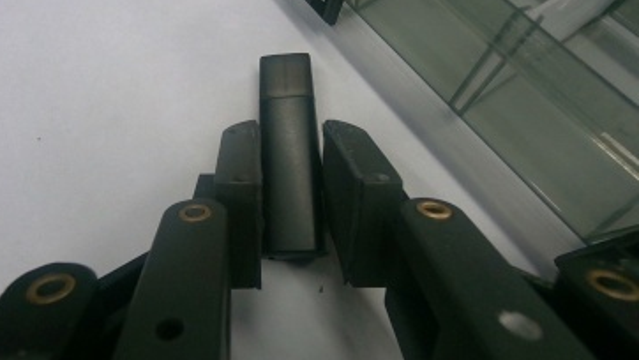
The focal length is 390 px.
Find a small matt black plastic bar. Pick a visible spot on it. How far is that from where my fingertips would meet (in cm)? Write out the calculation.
Where the fingertips would meet: at (294, 184), depth ≈ 11.2 cm
Small matt black plastic bar: at (290, 154), depth ≈ 9.5 cm
Forward = object depth − fingertip depth = 9.5 − 11.2 = -1.7 cm
Right of the fingertips ≈ -0.2 cm
Down from the fingertips ≈ -0.8 cm
Total distance = √(forward² + right² + down²) = √((-1.7)² + (-0.2)² + (-0.8)²) = 1.9 cm
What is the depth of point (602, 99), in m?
0.07
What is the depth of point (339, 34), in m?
0.13
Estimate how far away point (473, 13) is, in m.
0.08
